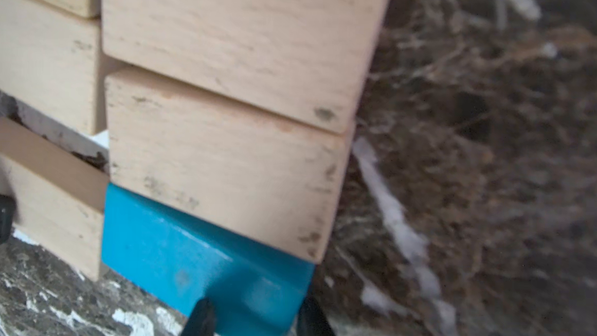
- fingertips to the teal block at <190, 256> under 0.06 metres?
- Yes
